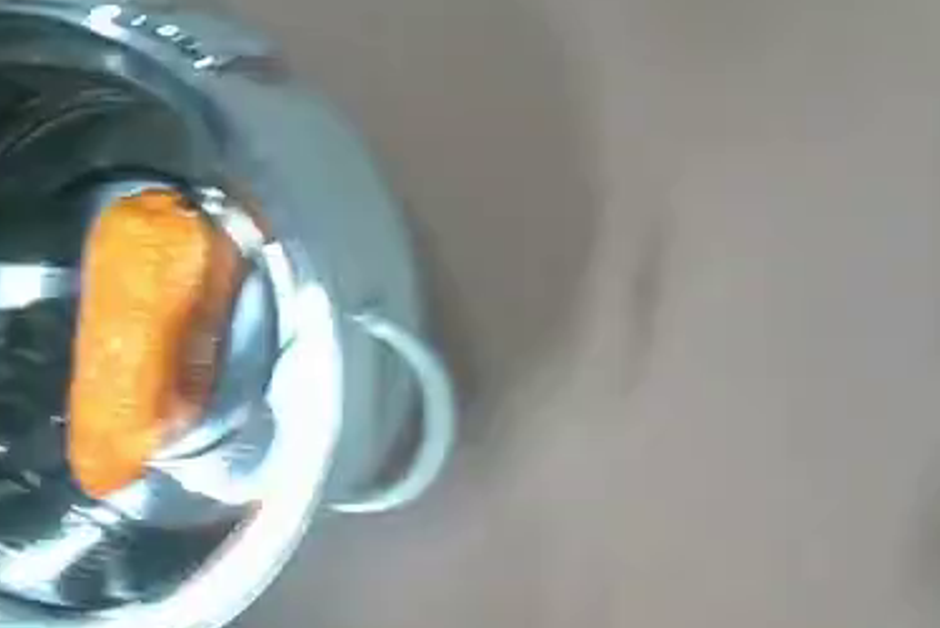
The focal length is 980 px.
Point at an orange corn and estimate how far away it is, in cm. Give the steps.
Position in the image: (160, 263)
Edge pixels: (134, 477), (167, 191)
Size in pixels = √((167 − 134)² + (477 − 191)²) = 288 px
Actual size ≈ 12.2 cm
Distance from the camera = focal length × actual size ÷ size in pixels = 980 × 12.2 ÷ 288 = 41.5 cm
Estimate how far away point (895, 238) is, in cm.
40.9
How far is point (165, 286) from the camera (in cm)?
39.9
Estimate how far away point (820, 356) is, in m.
0.423
